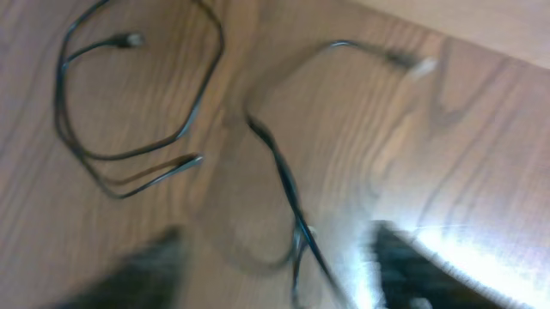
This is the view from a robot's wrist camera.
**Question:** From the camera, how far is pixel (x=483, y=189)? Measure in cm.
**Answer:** 29.7 centimetres from the camera.

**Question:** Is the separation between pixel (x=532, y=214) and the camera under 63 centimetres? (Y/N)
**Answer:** Y.

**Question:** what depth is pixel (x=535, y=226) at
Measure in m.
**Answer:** Approximately 0.292 metres.

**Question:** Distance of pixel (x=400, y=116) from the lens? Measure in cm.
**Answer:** The depth is 30.4 centimetres.

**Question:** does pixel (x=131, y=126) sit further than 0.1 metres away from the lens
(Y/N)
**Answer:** Y.

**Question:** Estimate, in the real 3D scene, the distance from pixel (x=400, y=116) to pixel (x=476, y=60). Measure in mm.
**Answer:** Best guess: 100 millimetres.

